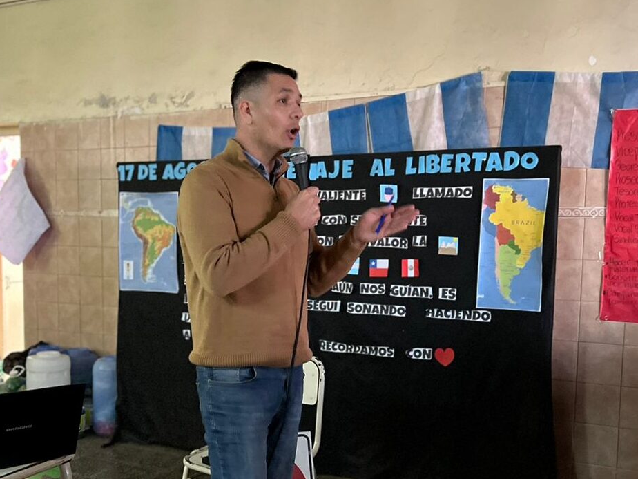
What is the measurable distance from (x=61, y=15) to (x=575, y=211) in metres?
3.53

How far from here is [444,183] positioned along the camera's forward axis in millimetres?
3405

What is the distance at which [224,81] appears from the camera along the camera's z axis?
4.13 m

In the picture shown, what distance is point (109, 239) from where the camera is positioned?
15.0 feet

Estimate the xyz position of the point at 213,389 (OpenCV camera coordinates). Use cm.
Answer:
(-29, 41, 186)

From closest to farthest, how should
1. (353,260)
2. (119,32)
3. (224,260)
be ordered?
1. (224,260)
2. (353,260)
3. (119,32)

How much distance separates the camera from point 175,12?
14.0ft

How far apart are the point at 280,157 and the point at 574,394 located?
2.07m

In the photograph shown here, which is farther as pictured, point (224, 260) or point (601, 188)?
point (601, 188)

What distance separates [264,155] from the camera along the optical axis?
1982 millimetres

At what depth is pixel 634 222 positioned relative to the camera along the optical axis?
312 centimetres

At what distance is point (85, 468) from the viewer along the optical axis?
148 inches

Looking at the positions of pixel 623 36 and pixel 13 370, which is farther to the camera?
pixel 13 370

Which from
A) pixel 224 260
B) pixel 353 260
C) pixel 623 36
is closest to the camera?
pixel 224 260

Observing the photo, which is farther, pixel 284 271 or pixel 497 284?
pixel 497 284

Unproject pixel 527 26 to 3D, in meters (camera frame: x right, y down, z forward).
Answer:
(0.99, -1.01, 3.30)

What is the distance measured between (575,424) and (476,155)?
1376mm

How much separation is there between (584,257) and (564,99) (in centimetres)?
74

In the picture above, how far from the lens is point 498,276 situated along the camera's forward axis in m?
3.25

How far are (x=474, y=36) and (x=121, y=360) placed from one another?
9.09 feet

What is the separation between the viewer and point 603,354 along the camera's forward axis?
321cm

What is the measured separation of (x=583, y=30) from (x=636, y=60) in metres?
0.28

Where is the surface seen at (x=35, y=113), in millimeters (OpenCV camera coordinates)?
(-1954, -869, 4834)
